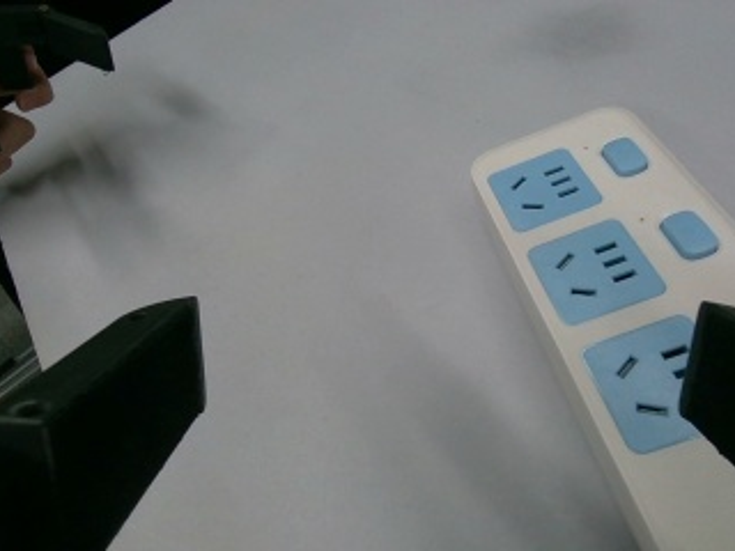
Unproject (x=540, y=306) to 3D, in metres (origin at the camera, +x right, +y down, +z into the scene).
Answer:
(0.058, 0.010, 0.164)

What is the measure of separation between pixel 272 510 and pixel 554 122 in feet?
0.715

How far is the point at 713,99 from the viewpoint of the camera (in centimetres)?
22.1

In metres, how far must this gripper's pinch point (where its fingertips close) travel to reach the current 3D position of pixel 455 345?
0.091

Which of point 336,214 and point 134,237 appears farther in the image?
point 134,237

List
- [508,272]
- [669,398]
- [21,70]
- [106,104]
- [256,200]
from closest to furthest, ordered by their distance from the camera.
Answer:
[669,398], [508,272], [256,200], [21,70], [106,104]

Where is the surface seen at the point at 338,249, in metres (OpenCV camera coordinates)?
(-0.014, -0.013, 0.249)

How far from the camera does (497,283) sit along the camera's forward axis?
0.207 meters

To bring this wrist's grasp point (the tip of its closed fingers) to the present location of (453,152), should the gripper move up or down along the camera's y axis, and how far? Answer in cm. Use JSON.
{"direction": "up", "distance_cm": 7.1}

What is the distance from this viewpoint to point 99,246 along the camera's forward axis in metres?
0.319

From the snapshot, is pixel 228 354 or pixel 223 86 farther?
pixel 223 86

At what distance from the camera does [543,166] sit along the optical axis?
0.196 metres

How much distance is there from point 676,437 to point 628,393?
0.63 inches

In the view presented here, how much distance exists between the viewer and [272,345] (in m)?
0.230

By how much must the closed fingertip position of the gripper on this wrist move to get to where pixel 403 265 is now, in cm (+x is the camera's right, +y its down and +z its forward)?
(0.3, -1.1, 11.8)

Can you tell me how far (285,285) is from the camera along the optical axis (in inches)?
9.73

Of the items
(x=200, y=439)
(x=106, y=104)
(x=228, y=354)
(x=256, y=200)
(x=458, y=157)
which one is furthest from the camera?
(x=106, y=104)

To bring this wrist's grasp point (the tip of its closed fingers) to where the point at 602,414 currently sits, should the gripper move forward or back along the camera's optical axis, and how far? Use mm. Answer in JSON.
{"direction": "forward", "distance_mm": 27}

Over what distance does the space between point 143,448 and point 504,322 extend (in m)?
0.150

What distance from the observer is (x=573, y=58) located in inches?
10.56

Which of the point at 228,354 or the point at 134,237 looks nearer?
the point at 228,354

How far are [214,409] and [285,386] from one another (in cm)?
3.4

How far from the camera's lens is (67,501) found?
0.190 feet

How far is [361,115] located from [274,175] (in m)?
0.064

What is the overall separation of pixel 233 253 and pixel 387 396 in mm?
126

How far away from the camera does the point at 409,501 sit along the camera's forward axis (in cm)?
17.1

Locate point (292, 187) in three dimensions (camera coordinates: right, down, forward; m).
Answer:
(-0.042, -0.051, 0.288)
